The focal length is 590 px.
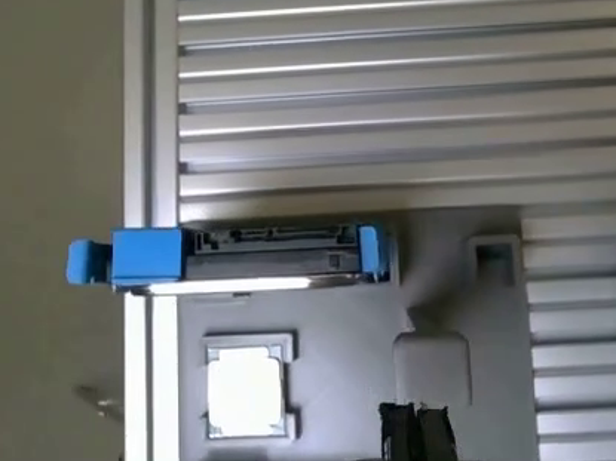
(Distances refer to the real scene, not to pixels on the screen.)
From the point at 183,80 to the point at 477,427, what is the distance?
290 mm

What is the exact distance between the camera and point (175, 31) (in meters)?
0.398

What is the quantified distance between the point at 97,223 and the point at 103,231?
2.4 centimetres

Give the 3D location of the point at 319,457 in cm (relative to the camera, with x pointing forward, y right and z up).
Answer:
(35.6, 0.8, -13.6)

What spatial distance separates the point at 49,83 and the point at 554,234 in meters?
1.279

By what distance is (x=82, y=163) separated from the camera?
52.03 inches

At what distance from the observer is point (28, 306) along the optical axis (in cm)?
131.2

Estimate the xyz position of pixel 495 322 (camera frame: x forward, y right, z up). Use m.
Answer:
(0.350, 0.114, -0.056)

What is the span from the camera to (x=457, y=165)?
0.365 meters

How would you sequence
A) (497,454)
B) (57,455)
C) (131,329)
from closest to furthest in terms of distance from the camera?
(497,454)
(131,329)
(57,455)

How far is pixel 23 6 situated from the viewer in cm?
137.4

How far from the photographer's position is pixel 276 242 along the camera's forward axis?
218 mm

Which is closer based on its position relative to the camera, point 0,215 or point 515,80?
point 515,80

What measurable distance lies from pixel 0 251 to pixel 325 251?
1.302 m

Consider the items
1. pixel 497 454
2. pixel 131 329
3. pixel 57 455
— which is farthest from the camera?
pixel 57 455

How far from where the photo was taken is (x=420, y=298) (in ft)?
1.167

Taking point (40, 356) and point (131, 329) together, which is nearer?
point (131, 329)

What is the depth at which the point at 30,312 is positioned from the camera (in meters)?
1.311

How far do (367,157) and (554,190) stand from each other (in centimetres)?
12.1

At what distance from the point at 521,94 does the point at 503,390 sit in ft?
0.612

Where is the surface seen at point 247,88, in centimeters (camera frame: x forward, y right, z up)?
(38.7, -3.9, 9.4)

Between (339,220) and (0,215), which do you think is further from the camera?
(0,215)

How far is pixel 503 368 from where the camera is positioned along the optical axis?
1.136 feet
